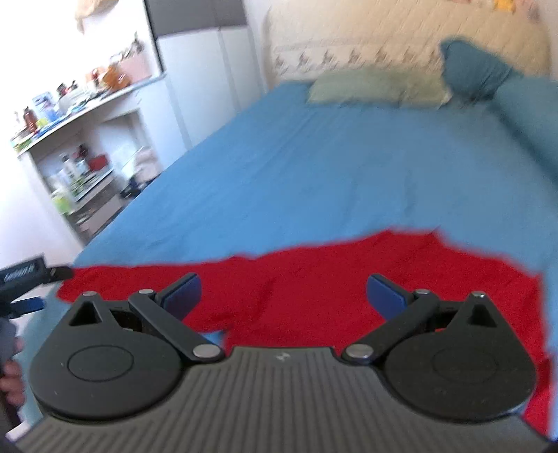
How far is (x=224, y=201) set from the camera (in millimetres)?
577

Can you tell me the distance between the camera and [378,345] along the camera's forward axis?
60mm

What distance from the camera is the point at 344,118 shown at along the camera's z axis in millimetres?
900

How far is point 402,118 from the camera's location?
84.3 cm

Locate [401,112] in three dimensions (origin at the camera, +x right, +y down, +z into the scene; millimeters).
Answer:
(486, -433, 906)

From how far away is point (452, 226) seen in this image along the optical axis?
40.3cm

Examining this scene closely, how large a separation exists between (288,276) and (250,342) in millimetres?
119

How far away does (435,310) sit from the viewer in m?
0.075

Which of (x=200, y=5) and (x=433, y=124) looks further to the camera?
(x=200, y=5)

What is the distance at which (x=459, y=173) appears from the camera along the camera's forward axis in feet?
1.717

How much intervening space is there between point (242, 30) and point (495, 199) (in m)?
1.648

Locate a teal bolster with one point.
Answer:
[523,115]

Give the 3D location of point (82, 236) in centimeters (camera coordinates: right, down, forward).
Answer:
(-87.2, 7.9, 87.7)

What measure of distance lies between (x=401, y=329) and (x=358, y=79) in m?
1.203

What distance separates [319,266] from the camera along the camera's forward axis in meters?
0.397

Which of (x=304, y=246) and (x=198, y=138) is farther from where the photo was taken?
(x=198, y=138)

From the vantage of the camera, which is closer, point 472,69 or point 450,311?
point 450,311

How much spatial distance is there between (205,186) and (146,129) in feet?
1.352
